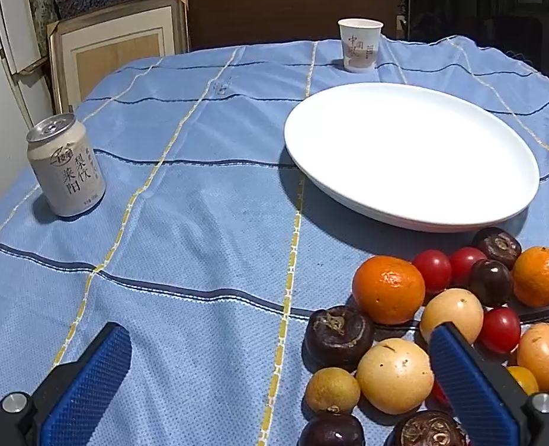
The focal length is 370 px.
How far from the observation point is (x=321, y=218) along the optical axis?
0.992 feet

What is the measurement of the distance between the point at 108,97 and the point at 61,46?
1113 mm

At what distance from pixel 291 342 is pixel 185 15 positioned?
1.375m

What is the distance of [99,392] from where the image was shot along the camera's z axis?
87mm

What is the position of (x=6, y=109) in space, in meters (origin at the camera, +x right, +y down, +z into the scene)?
(-1.084, -0.459, 1.131)

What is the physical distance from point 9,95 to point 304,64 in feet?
4.186

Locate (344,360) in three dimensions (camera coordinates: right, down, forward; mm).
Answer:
(39, 77, 191)

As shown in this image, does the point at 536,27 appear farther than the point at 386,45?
Yes

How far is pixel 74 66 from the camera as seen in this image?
4.239 ft

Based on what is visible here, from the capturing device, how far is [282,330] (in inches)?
8.85

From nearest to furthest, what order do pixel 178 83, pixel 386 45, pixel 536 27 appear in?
pixel 178 83
pixel 386 45
pixel 536 27

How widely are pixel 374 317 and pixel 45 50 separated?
68.13 inches

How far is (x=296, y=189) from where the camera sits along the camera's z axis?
1.087 feet

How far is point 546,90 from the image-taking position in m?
0.483

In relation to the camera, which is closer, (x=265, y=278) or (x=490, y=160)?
(x=265, y=278)

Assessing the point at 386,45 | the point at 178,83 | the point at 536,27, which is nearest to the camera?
the point at 178,83

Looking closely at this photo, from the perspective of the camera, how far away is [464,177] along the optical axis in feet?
1.055

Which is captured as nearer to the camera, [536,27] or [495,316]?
[495,316]

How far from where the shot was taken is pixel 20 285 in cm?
25.8

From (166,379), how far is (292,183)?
0.207 metres

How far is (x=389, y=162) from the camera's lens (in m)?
0.344

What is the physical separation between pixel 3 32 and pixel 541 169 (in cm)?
170.4

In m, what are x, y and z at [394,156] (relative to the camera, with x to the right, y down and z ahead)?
(0.121, -0.067, 0.351)
